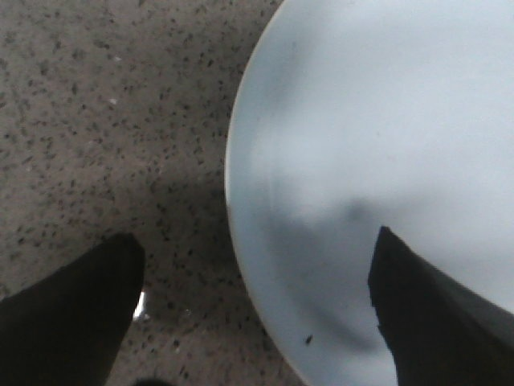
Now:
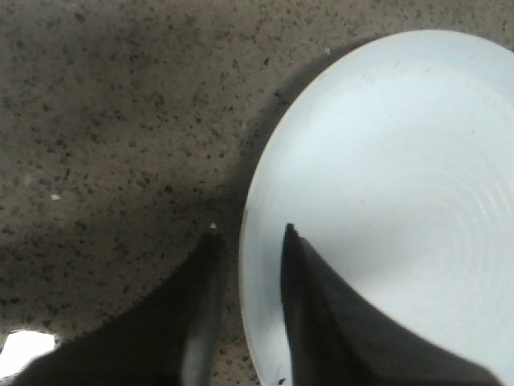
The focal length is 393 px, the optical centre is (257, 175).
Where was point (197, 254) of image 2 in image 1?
on the gripper
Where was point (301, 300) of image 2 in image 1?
on the gripper
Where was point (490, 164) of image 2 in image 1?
out of view
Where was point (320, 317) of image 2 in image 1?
on the gripper
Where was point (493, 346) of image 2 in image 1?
out of view
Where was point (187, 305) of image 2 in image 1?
on the gripper
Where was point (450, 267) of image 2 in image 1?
out of view
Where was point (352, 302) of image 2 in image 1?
on the gripper
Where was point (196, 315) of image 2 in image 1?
on the gripper
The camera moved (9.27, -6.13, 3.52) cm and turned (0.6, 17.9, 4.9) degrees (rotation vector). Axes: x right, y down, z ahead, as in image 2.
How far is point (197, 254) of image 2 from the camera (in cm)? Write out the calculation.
Same point in image 1: it moves with the camera, so can't triangulate
Estimated depth: about 11.0 cm
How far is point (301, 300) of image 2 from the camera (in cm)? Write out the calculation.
Same point in image 1: it moves with the camera, so can't triangulate
Estimated depth: about 10.4 cm
